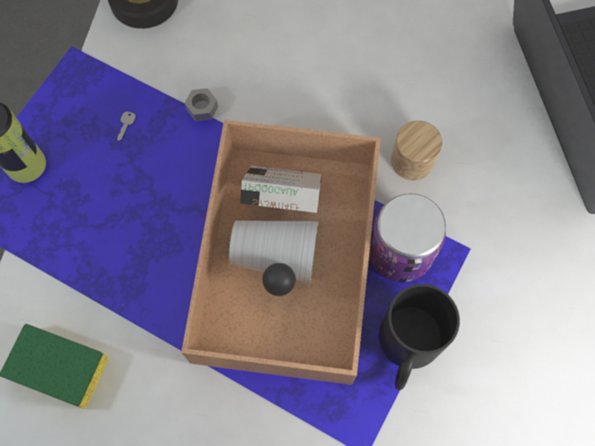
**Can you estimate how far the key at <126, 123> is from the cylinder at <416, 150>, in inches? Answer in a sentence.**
The Euclidean distance from the cylinder at <416, 150> to the key at <126, 123> measures 15.7 inches.

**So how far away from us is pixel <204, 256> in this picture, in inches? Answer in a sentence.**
From the lens, pixel <204, 256> is about 34.6 inches away.

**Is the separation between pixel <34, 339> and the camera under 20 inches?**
No.

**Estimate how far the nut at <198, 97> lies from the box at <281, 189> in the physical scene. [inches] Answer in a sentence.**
In the real scene, the box at <281, 189> and the nut at <198, 97> are separated by 8.5 inches, point to point.

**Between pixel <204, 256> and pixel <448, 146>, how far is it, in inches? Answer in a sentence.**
The actual distance between pixel <448, 146> and pixel <204, 256> is close to 14.7 inches.

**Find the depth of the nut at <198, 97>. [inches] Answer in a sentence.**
Along the camera's viewing axis, the nut at <198, 97> is 40.3 inches out.

